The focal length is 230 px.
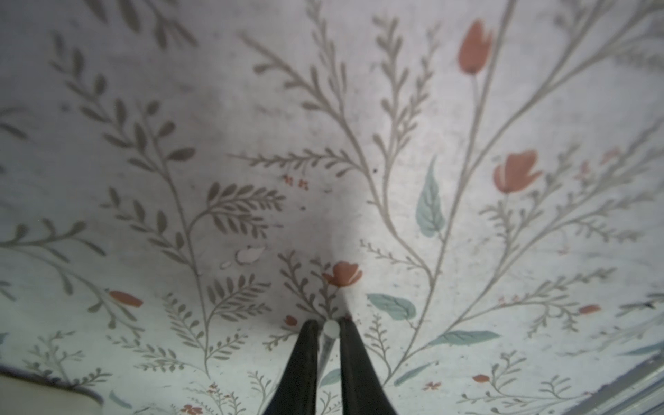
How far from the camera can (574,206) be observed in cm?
6.6

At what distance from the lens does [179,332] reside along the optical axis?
96mm

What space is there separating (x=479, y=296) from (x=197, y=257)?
0.100 m

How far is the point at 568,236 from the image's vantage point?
0.234ft

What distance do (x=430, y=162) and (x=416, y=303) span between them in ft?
0.180

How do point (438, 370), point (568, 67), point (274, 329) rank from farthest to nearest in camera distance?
1. point (438, 370)
2. point (274, 329)
3. point (568, 67)

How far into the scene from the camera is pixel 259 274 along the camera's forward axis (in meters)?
0.079

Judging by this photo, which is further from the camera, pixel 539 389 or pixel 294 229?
pixel 539 389

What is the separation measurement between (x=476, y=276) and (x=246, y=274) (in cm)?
8.0

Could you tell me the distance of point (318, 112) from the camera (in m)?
0.052

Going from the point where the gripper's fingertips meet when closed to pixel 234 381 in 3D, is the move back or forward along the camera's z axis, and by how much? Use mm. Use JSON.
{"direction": "forward", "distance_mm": 26}

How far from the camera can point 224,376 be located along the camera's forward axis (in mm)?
118

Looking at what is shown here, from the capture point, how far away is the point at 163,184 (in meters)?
0.061

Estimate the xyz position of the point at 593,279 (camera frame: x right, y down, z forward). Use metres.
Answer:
(0.094, 0.026, 0.082)

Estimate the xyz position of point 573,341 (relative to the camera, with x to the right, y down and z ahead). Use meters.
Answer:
(0.110, 0.059, 0.104)

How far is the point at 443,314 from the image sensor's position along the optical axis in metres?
0.092

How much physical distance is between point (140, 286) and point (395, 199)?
0.091m

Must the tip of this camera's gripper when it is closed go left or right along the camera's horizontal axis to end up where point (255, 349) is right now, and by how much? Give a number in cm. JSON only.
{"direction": "left", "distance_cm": 3.3}

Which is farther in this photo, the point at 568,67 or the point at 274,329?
the point at 274,329

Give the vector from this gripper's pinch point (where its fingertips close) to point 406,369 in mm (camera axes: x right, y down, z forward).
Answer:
(40, 28, 22)

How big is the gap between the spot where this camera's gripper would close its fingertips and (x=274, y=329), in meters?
0.022

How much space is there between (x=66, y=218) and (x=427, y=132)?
100mm

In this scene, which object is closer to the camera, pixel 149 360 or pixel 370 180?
pixel 370 180

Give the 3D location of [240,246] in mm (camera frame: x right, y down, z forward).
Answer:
(-28, 13, 72)

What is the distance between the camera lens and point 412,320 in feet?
0.308

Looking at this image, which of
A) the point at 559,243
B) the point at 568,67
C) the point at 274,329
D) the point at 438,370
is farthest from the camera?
the point at 438,370
